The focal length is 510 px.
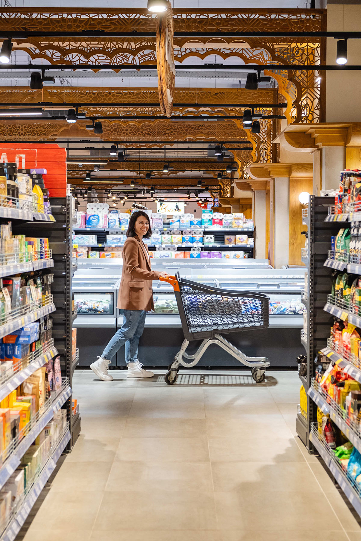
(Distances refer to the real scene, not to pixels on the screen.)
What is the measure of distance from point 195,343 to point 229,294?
1.05 m

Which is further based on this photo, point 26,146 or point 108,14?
point 108,14

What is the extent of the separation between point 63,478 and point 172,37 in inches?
137

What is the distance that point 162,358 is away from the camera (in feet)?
20.2

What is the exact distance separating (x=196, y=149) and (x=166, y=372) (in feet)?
34.2

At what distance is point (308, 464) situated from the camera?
3.61 m

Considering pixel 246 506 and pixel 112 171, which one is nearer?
pixel 246 506

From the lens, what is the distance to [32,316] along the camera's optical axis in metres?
3.04

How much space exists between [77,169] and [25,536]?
64.6 ft

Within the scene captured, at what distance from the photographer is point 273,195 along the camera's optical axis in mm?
13391

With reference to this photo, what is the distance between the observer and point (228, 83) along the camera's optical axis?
1292 centimetres

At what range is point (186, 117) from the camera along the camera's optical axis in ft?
35.7

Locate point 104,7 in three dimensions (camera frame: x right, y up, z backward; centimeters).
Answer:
(-128, 443, -861)

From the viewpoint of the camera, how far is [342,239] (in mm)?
3434

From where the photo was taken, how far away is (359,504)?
2.66 m

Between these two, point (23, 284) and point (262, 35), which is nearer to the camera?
point (23, 284)

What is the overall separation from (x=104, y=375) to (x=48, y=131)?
9486 mm

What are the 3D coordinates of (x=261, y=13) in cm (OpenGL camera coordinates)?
(117, 371, -739)

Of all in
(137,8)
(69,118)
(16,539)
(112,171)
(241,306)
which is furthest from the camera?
(112,171)

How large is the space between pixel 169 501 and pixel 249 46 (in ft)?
22.1

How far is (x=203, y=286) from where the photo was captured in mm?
5375

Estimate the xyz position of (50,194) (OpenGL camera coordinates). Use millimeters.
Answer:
(-997, 587, -3943)

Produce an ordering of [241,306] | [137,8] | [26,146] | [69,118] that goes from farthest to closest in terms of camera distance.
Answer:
[69,118] > [137,8] > [241,306] > [26,146]
